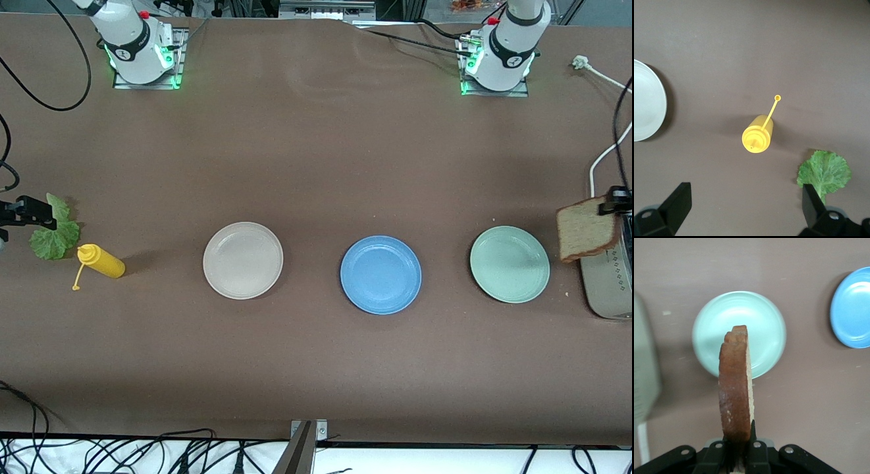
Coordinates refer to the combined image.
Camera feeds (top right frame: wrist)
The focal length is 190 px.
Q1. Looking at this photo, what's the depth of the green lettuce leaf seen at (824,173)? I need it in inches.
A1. 17.2

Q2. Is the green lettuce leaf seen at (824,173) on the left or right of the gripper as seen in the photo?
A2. right

